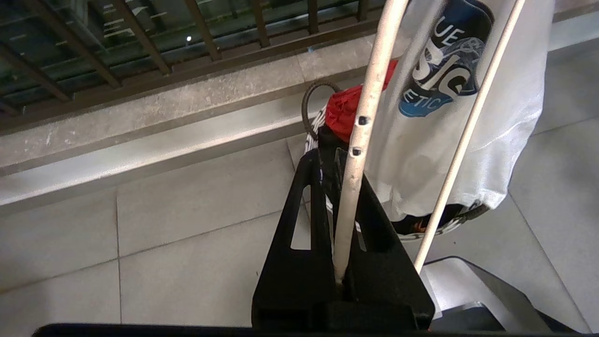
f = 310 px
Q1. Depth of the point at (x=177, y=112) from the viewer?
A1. roughly 80.4 cm

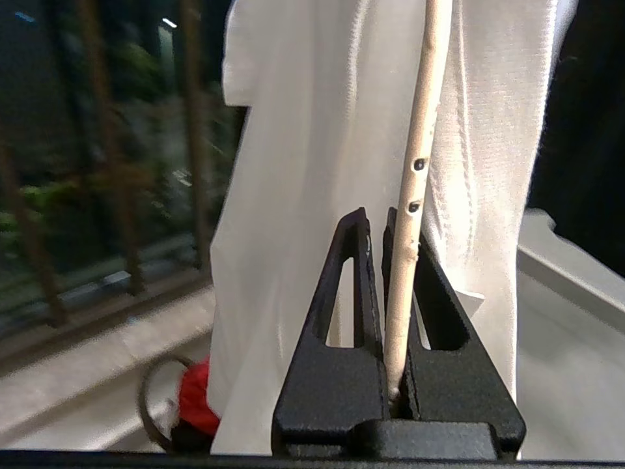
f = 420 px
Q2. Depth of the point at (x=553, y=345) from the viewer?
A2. roughly 122.1 cm

